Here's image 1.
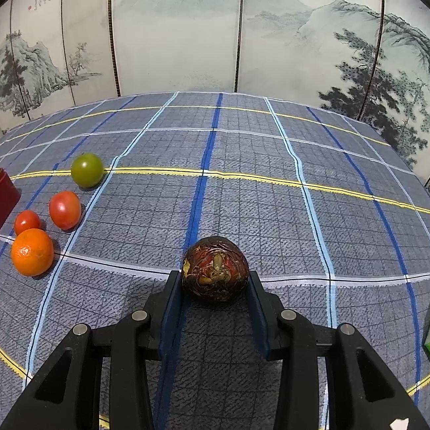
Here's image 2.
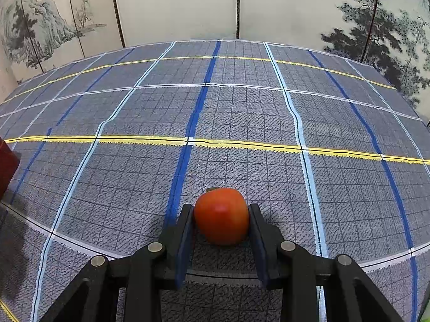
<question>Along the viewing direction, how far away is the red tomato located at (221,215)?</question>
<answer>9.9 centimetres</answer>
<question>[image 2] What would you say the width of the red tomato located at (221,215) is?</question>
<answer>3.0 centimetres</answer>
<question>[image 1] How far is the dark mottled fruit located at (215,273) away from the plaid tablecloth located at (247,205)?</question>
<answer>8.8 centimetres</answer>
